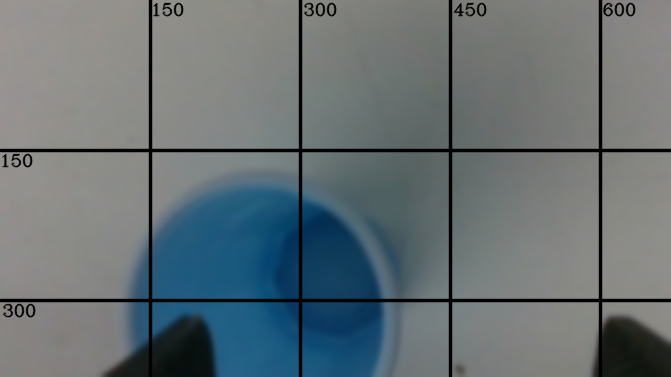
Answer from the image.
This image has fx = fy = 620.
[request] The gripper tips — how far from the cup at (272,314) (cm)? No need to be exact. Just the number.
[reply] 11
